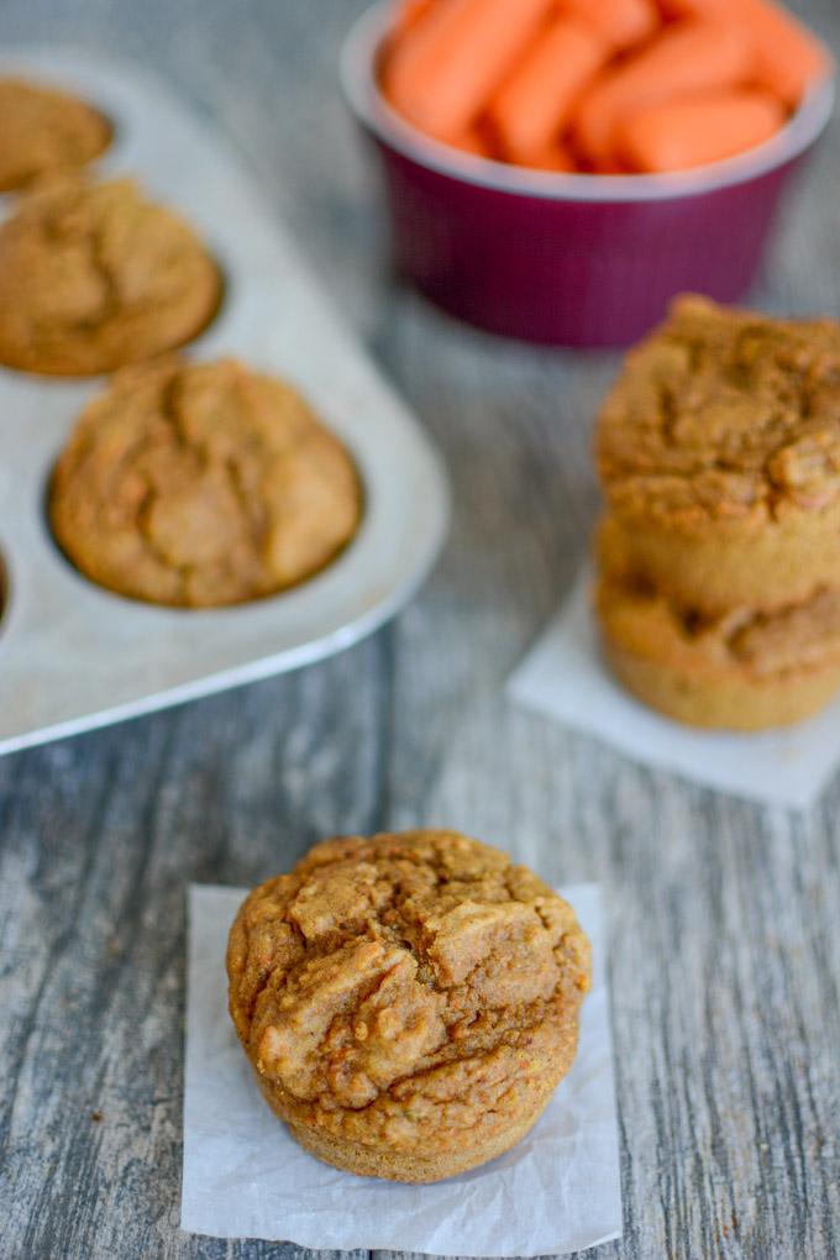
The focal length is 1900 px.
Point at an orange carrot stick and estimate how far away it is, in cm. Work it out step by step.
Location: (661, 78)
Opposite edges: (575, 129), (741, 32)
Size in pixels = sqrt((741 - 575)^2 + (129 - 32)^2) = 192 px
Actual size ≈ 5.0 cm
Distance from the camera = focal length * actual size / size in pixels = 1900 * 5.0 / 192 = 49.5 cm
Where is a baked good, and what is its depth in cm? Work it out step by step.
Location: (407, 1001)
Opposite edges: (229, 957), (576, 1041)
Size in pixels = sqrt((576 - 229)^2 + (1041 - 957)^2) = 357 px
Actual size ≈ 6.6 cm
Distance from the camera = focal length * actual size / size in pixels = 1900 * 6.6 / 357 = 35.1 cm
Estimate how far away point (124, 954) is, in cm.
39.7
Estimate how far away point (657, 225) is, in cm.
49.7
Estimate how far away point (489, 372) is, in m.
0.545
